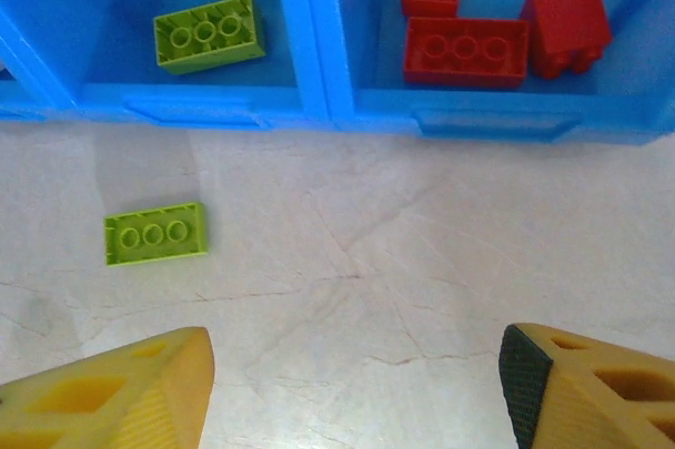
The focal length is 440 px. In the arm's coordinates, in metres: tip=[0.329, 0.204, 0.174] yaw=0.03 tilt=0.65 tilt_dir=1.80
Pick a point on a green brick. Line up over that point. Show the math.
Green brick: pixel (220, 33)
Spot straight below the gripper: (397, 295)
Offset right in the picture ≈ -0.103 m
Offset up in the picture ≈ 0.159 m
Picture right, in the arm's axes = (cos(yaw), sin(yaw)) = (cos(0.03), sin(0.03)) = (1.000, 0.030)
Picture up, in the arm's axes = (-sin(yaw), cos(yaw)) = (-0.030, 1.000)
Move = offset right * picture right + offset up * picture up = -0.103 * (1.000, 0.030) + 0.159 * (-0.030, 1.000) = (-0.108, 0.156) m
Goal = tip + move = (0.329, 0.204) + (-0.108, 0.156) = (0.221, 0.360) m
Length of the move = sqrt((-0.108)^2 + 0.156^2) = 0.190 m
Lined up before the move (within 0.02 m)? 0.190 >= 0.02, so no
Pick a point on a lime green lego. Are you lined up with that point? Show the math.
Lime green lego: pixel (173, 231)
Spot straight below the gripper: (397, 295)
Offset right in the picture ≈ -0.135 m
Offset up in the picture ≈ 0.039 m
Picture right, in the arm's axes = (cos(yaw), sin(yaw)) = (cos(0.03), sin(0.03)) = (1.000, 0.030)
Picture up, in the arm's axes = (-sin(yaw), cos(yaw)) = (-0.030, 1.000)
Move = offset right * picture right + offset up * picture up = -0.135 * (1.000, 0.030) + 0.039 * (-0.030, 1.000) = (-0.136, 0.035) m
Goal = tip + move = (0.329, 0.204) + (-0.136, 0.035) = (0.193, 0.239) m
Length of the move = sqrt((-0.136)^2 + 0.035^2) = 0.140 m
Lined up (within 0.02 m)? 0.140 >= 0.02, so no
